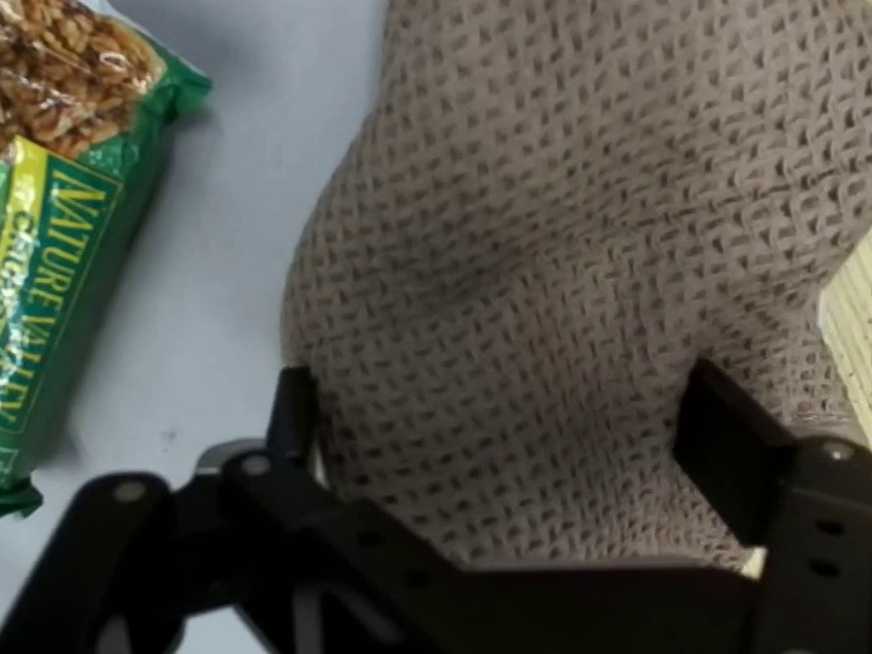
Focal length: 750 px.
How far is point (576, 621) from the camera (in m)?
0.085
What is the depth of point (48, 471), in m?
0.206
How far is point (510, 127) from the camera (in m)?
0.138
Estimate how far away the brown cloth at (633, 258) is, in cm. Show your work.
Actual size ≈ 10.4 cm
Edges: (324, 193), (818, 298)
Apparent size = √((818 − 324)² + (298 − 193)²) = 505 px
Distance from the camera = focal length × actual size ÷ apparent size = 750 × 10.4 ÷ 505 = 15.4 cm
